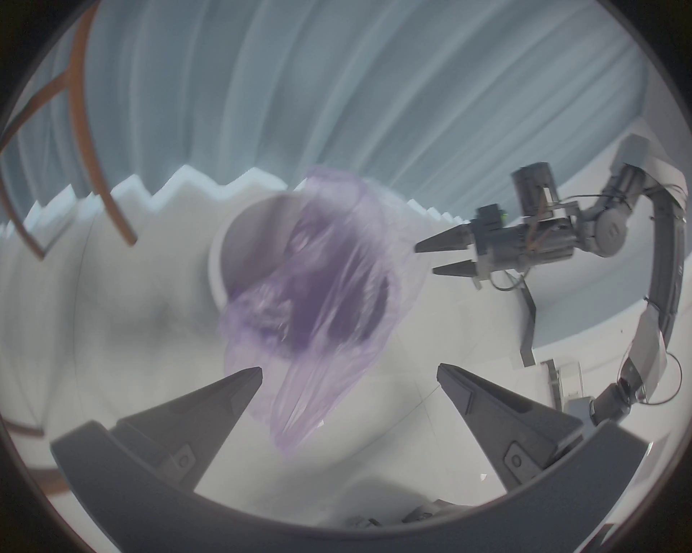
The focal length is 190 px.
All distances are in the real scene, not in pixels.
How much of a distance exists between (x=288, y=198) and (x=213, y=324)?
28.8 centimetres

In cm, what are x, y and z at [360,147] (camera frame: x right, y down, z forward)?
(4.2, -38.1, 48.0)

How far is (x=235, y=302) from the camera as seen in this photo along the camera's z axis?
14.5 cm

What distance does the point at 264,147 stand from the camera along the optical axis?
1.415 feet

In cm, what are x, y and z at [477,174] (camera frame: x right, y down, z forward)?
(67.9, -52.8, 76.3)

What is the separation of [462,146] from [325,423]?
0.998 meters

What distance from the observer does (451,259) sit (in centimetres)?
92.4

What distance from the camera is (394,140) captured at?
53.4 cm

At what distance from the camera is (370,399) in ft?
1.300

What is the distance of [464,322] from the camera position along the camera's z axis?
0.747 m

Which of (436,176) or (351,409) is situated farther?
(436,176)

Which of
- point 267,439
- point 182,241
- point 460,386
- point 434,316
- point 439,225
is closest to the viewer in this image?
point 460,386

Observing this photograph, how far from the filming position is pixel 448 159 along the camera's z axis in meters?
0.631

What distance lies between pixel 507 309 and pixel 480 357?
2.622ft

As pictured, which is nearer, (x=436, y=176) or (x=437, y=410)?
(x=437, y=410)

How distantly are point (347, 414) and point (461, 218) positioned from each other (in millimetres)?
1394

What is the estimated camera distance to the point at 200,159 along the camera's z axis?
368 millimetres

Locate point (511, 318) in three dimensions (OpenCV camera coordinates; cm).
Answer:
(132.8, 33.2, 116.9)

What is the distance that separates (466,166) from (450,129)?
0.899 ft

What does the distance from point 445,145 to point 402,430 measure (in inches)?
37.30

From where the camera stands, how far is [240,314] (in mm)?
144

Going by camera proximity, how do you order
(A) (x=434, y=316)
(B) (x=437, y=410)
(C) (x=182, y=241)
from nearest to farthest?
(C) (x=182, y=241)
(B) (x=437, y=410)
(A) (x=434, y=316)

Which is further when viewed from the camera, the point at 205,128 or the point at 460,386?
the point at 205,128
